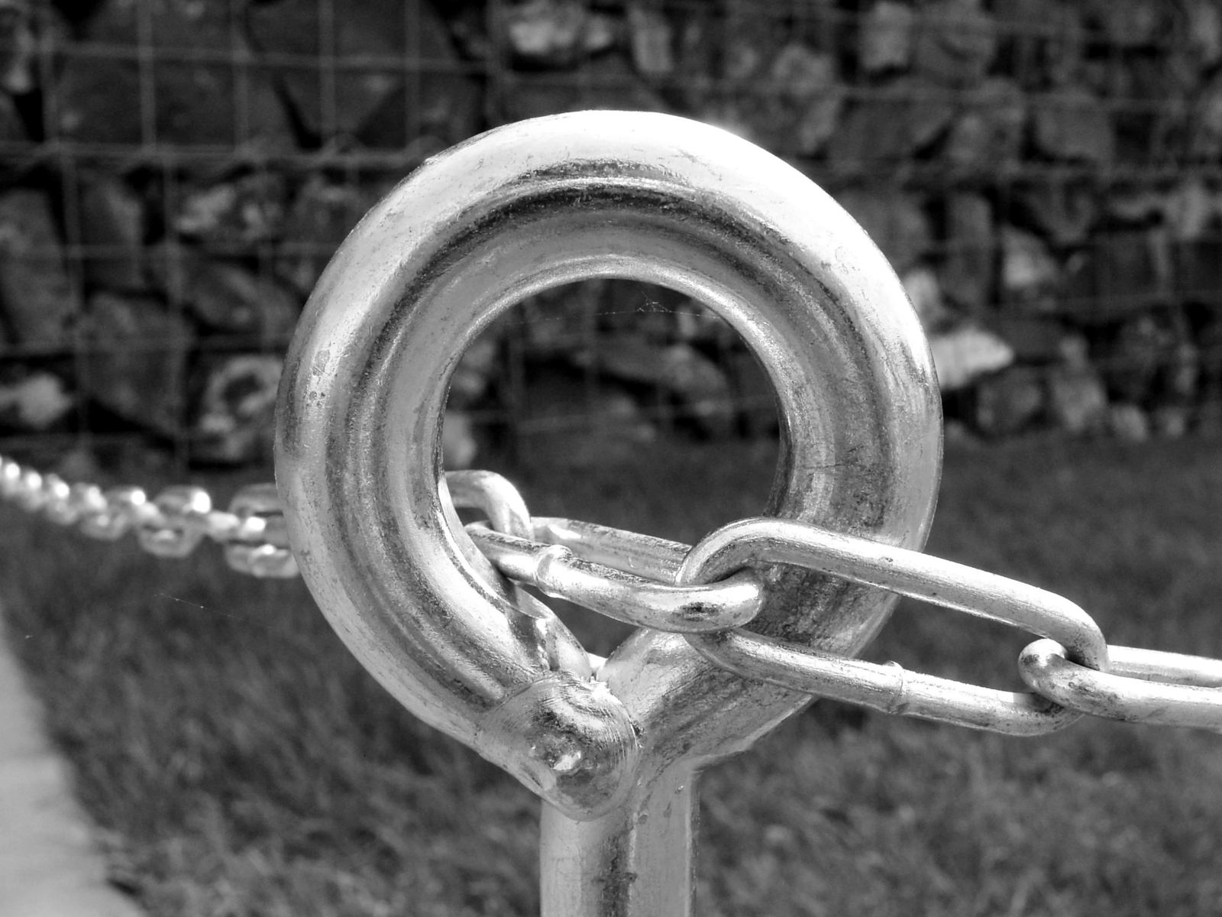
distance the spot at pixel (972,228) and the rock at pixel (580,93)
Answer in a sentence.
The spot at pixel (972,228) and the rock at pixel (580,93) sit about 0.40 m from each other.
Hey, which is nearer the camera, the spot at pixel (885,438) or the spot at pixel (360,80)? Answer in a sentence.
Of the spot at pixel (885,438) and the spot at pixel (360,80), the shallower in depth is the spot at pixel (885,438).
what's the real distance the spot at pixel (583,17) to the spot at pixel (885,438)
Answer in a sentence.
As the crow flies, the spot at pixel (583,17) to the spot at pixel (885,438) is 1.10 m.
Depth estimate for the rock at pixel (580,93), please. Answer in a sentence.
From the viewpoint of this photo, the rock at pixel (580,93) is 1.51 m away.
I'd like the distance from the camera to the spot at pixel (972,228). Answer in a sentence.
Judging by eye, the spot at pixel (972,228) is 1.71 m from the camera.
How much distance separates the camera from the spot at pixel (583,17)? Use a full sentence.
The distance from the camera to the spot at pixel (583,17) comes out to 1.51 m.
